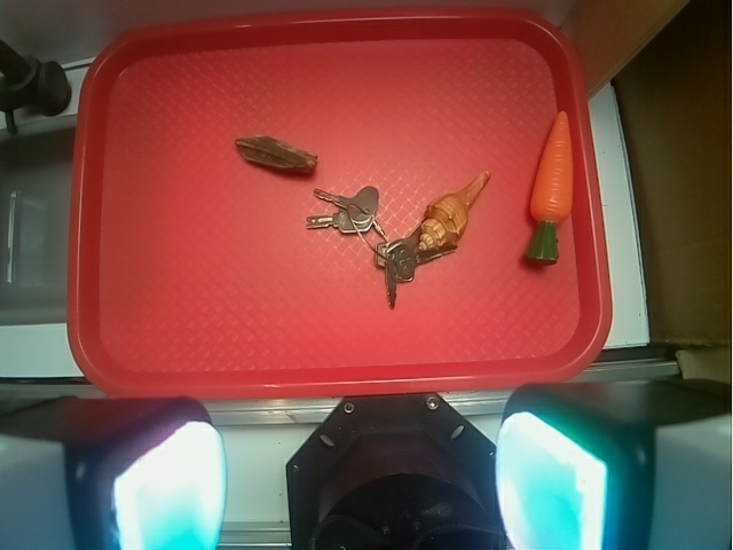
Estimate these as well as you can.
Quick one: depth of the wood chip at <275, 154>? Use centimetres. Leave out the unit. 29.3
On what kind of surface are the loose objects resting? They are resting on a red, textured plastic surface with a raised rim and rounded corners.
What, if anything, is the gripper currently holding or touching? The gripper does not appear to be holding or touching anything.
Checking: how far is the tray at <230, 297> from my camera right now? Use centimetres. Leave out the unit. 29.9
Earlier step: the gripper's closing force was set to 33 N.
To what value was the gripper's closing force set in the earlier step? 33 N
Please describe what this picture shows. The picture shows a red tray, viewed from above, holding a brown wood-like piece, a bunch of keys, a spiral shell and a toy-like carrot, with parts of a gripper visible at the lower edge.
